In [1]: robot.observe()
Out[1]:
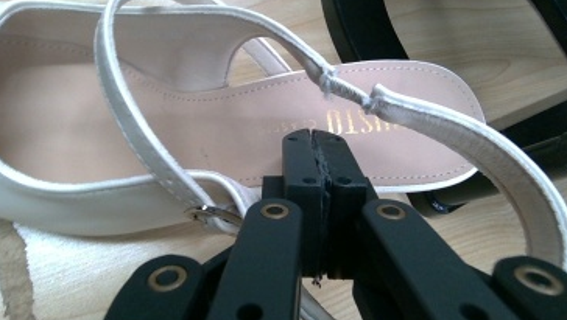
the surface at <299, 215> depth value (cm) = 7.4
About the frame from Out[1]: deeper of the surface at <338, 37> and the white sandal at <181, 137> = surface at <338, 37>
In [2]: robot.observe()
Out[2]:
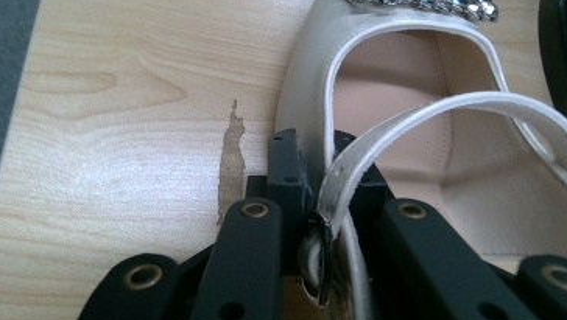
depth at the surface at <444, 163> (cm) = 14.7
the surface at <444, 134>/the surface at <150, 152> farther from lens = surface at <444, 134>
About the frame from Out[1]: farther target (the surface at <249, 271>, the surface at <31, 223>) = surface at <31, 223>
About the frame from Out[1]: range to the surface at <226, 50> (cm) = 13.7
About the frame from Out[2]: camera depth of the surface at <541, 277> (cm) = 5.8
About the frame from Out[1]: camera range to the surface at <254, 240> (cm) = 6.6
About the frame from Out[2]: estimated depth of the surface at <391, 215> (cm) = 7.3
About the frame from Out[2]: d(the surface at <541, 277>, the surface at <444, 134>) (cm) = 9.5
